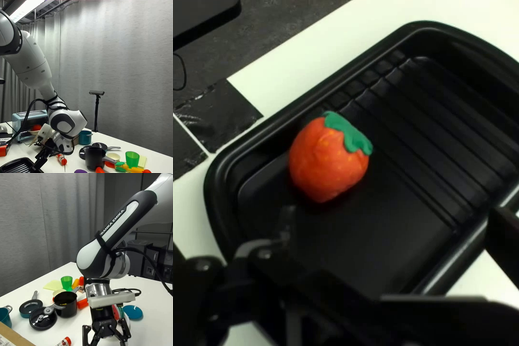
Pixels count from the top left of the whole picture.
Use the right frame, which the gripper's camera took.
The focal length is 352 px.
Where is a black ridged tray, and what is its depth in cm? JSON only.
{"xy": [436, 139], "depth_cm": 26.9}
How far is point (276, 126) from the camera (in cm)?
23.7
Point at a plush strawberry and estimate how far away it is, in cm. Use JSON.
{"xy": [327, 161], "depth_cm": 20.9}
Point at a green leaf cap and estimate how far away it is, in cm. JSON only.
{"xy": [351, 134], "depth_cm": 21.4}
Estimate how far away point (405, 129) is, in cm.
27.2
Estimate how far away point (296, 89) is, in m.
0.286
